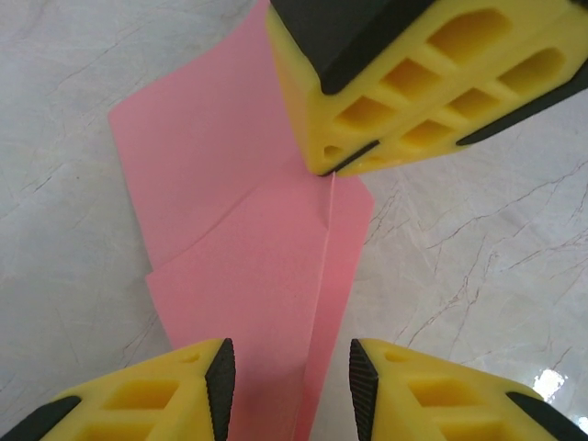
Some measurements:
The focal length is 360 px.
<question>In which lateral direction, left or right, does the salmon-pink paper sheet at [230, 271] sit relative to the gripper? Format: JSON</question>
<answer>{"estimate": "left"}</answer>
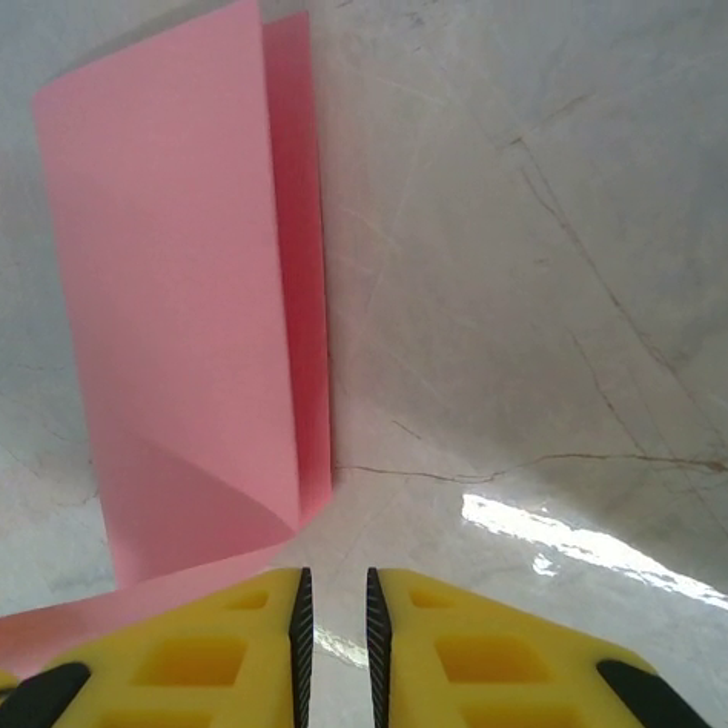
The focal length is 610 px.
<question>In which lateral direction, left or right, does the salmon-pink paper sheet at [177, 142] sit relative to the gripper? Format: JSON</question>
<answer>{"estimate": "left"}</answer>
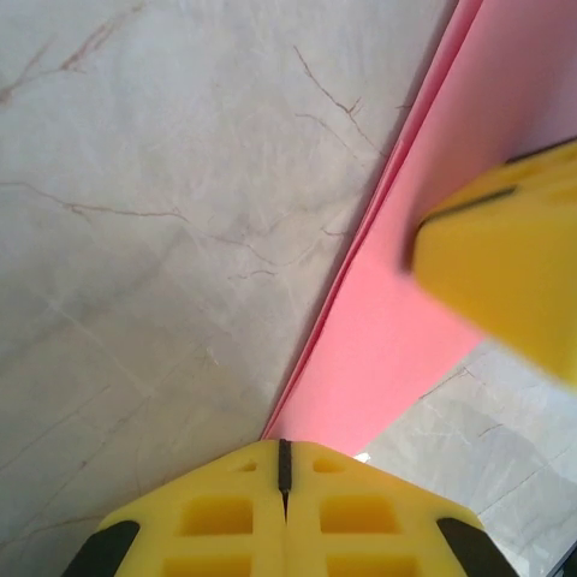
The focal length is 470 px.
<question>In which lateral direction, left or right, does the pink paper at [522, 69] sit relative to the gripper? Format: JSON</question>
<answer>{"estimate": "right"}</answer>
